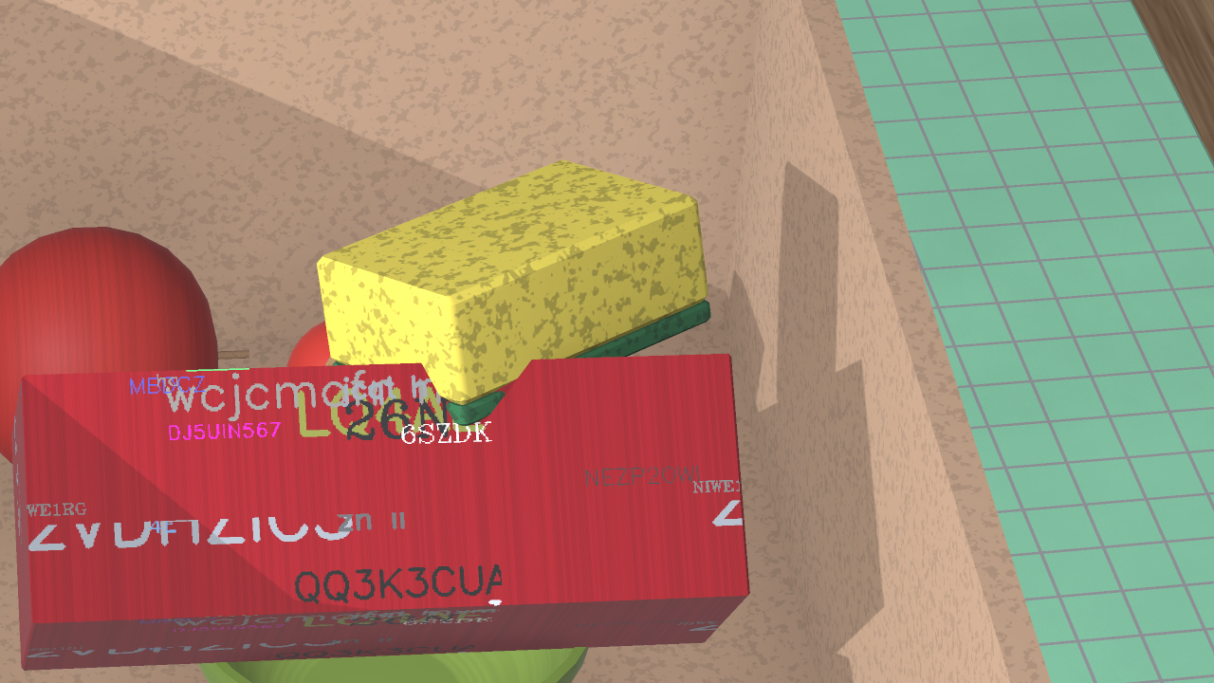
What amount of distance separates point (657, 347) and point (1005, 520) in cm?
13.3

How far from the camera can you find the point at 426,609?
1.35 metres

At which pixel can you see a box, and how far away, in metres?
(374, 512), 1.351 metres

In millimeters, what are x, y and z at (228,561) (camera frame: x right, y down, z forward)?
(-104, 60, 1342)

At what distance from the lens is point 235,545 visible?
4.406ft

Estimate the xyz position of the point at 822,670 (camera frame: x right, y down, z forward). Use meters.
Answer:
(0.066, 0.100, 1.482)

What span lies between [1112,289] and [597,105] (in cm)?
20.9

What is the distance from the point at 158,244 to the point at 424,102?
0.322 feet

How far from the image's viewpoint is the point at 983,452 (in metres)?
1.58

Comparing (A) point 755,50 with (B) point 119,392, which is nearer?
(B) point 119,392

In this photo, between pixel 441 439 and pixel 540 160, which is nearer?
pixel 441 439

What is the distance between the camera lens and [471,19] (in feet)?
5.01

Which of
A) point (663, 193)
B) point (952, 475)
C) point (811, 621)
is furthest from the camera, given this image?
point (811, 621)

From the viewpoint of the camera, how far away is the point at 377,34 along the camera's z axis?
1.53m

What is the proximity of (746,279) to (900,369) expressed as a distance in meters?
0.22

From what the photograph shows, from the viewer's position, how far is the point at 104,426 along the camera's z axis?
1346 mm

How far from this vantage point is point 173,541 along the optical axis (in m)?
1.34

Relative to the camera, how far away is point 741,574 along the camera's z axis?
4.474ft
